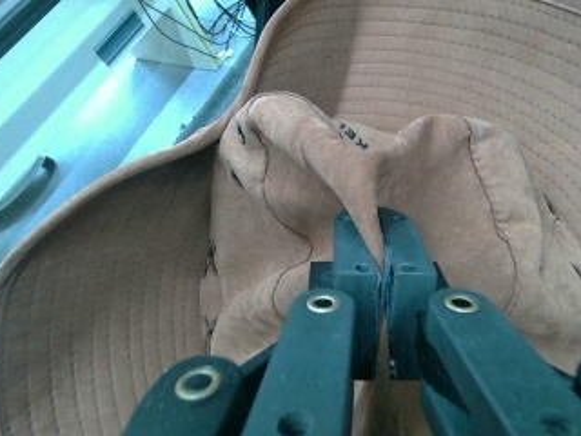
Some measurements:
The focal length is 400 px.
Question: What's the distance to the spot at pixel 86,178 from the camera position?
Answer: 1757 millimetres

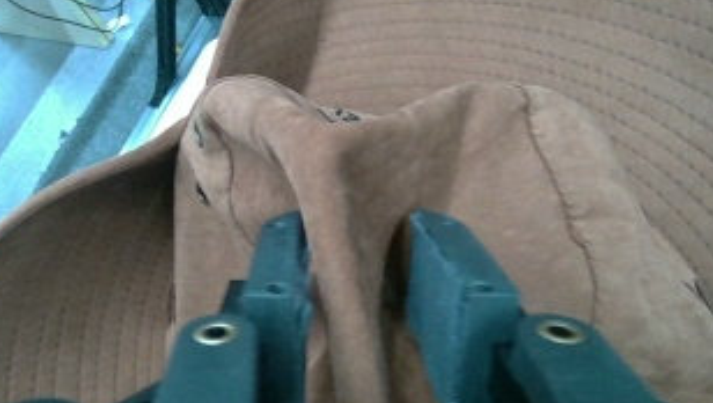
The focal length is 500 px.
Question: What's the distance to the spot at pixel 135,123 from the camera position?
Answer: 1368 millimetres

